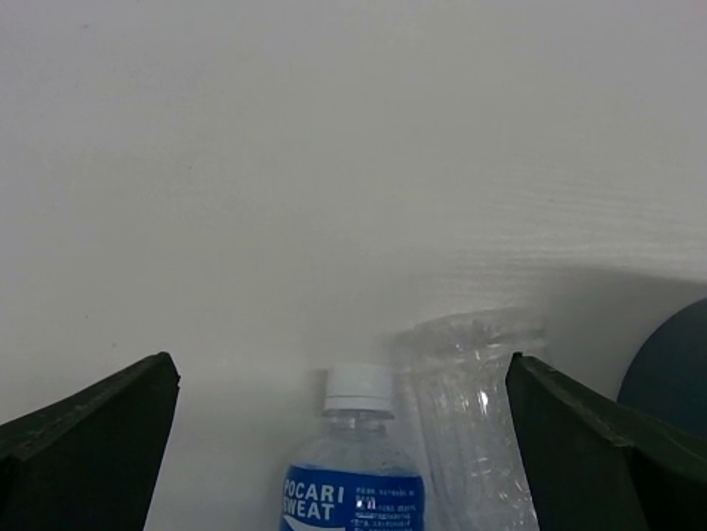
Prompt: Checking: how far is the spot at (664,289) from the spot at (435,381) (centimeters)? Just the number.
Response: 12.7

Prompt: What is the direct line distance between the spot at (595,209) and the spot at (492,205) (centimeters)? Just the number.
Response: 5.4

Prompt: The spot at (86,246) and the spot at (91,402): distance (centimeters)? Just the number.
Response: 21.9

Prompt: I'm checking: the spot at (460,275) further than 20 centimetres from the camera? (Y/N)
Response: Y

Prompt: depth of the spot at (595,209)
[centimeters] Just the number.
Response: 30.2

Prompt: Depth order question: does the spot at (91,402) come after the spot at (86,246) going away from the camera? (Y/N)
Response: N

